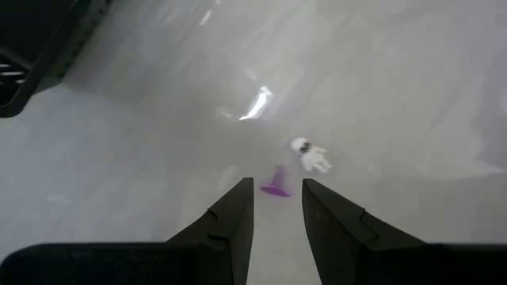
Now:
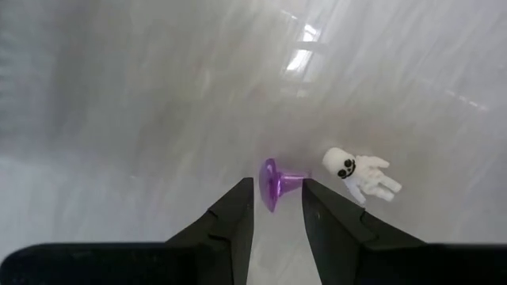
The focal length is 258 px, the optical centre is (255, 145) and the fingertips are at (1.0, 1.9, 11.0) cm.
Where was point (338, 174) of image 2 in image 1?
[300, 150]
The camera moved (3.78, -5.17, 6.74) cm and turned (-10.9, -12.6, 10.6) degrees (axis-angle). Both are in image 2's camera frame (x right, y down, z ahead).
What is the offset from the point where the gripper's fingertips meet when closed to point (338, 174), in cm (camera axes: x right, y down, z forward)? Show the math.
In image 1: (300, 150)
Lens distortion: small
With the camera's turn undone = (300, 150) rotated by (10.9, 12.6, -10.6) degrees = (359, 84)
Disparity in y = 84 - 174 = -90 px
Pixels from centre = 84 - 145 = -61 px
Depth = (focal length * move down - pixels from centre * move ahead) / disparity = (258 * (-5.17) - (-61) * 6.74) / (-90) = (-1333.86 - (-411.14)) / (-90) = -922.72 / (-90) = 10.3 cm
Right of the camera = (x - centre x) * depth / focal length = (338 - 255) * 10.3 / 258 = 3.3 cm
Down from the camera = (y - centre y) * depth / focal length = (174 - 145) * 10.3 / 258 = 1.2 cm
Offset = (right, down, depth) - fingertips = (3.3, 1.2, 10.3) - (1.0, 1.9, 11.0) = (2.3, -0.7, -0.7) cm
Would closing now pinch that exact spot? maybe
